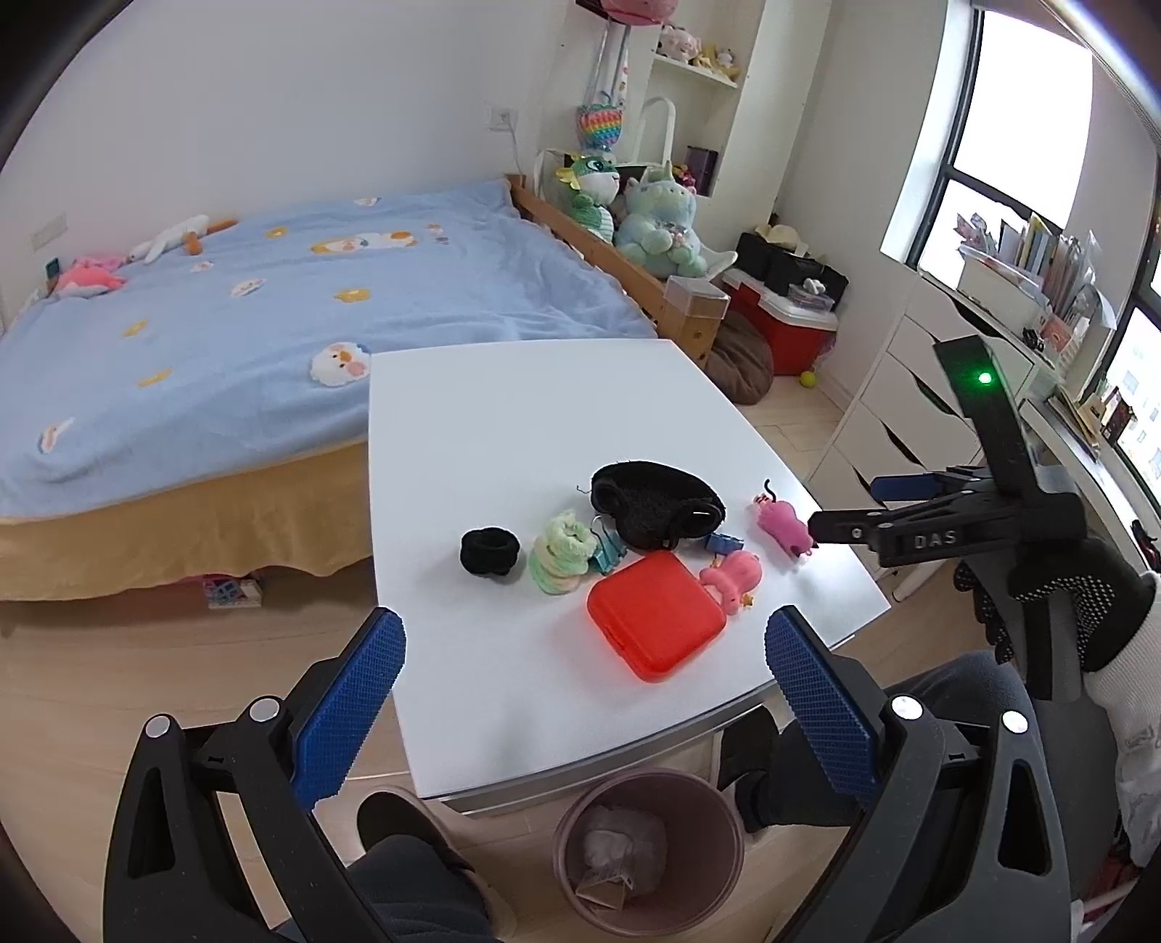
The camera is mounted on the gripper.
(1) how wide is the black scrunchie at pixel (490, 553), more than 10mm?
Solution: Yep
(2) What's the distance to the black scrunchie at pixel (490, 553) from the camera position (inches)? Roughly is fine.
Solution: 9
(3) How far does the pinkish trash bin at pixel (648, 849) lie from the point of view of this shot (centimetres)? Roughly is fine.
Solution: 48
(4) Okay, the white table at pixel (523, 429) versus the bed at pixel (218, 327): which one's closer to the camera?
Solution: white table
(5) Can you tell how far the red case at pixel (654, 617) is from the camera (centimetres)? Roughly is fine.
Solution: 23
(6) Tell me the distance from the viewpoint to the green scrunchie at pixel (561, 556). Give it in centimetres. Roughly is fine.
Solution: 25
